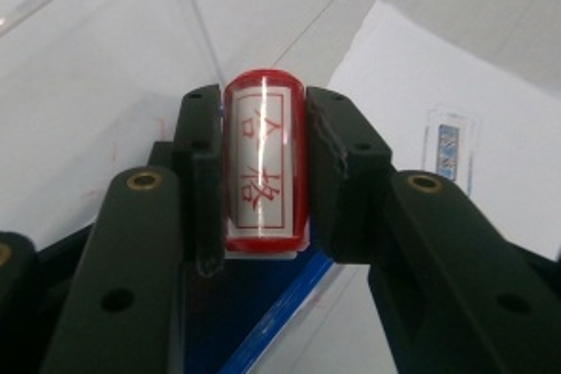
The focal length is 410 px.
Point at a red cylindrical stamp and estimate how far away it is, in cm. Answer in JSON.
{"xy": [263, 161], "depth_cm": 10.5}
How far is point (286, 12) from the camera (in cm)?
23.0
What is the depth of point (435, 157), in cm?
20.1
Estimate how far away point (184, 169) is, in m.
0.086
